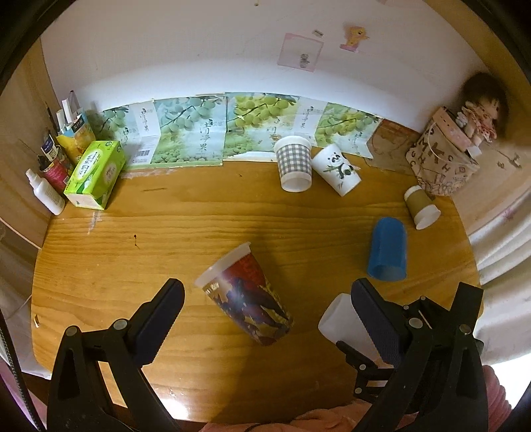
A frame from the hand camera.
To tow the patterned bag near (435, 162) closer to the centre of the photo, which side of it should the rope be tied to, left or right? left
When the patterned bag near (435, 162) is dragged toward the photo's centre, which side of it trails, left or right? right
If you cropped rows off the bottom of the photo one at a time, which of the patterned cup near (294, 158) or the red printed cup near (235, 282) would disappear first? the red printed cup
